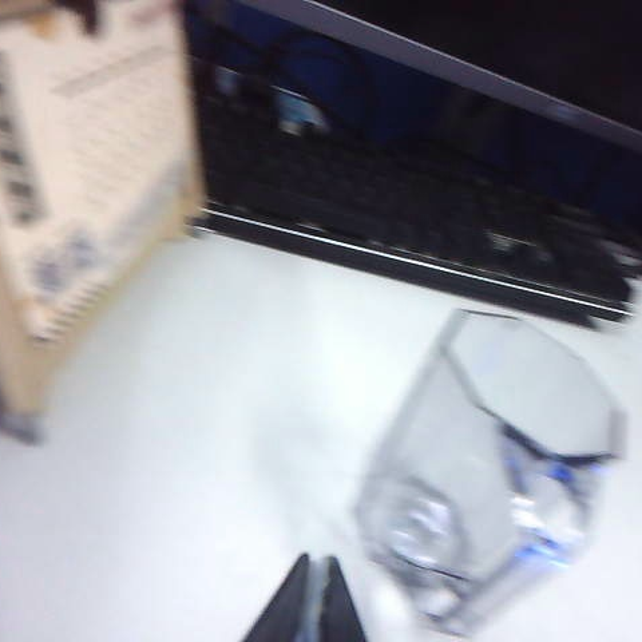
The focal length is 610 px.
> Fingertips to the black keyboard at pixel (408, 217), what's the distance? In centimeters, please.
39.1cm
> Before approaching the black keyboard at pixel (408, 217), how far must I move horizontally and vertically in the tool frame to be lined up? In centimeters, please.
3.0cm right; 7.5cm down
